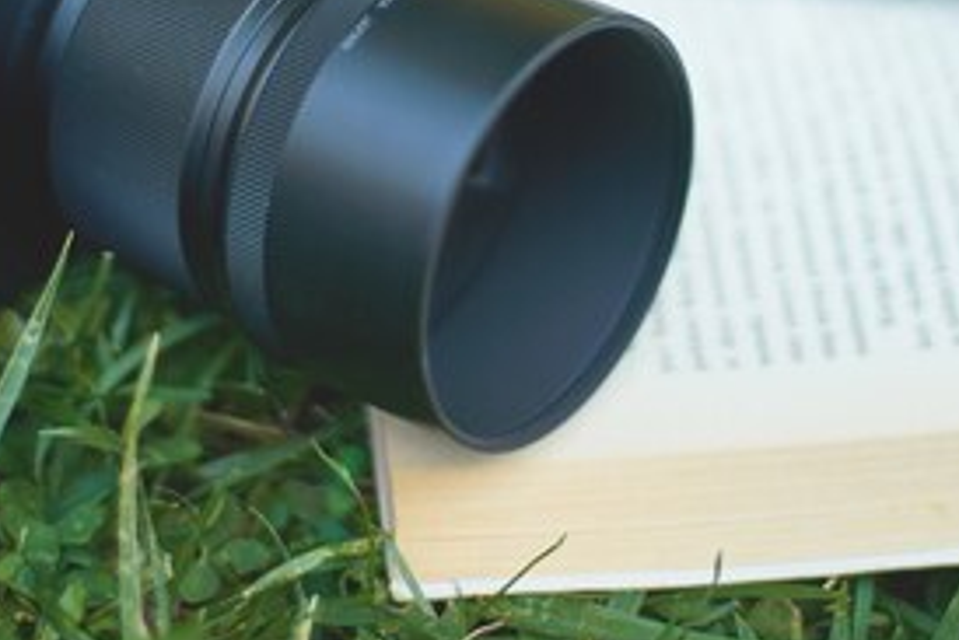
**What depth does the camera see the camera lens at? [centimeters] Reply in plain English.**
The camera lens is at a depth of 35.6cm.

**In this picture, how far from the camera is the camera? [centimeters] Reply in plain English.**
The z-distance from the camera to the camera is 37.9cm.

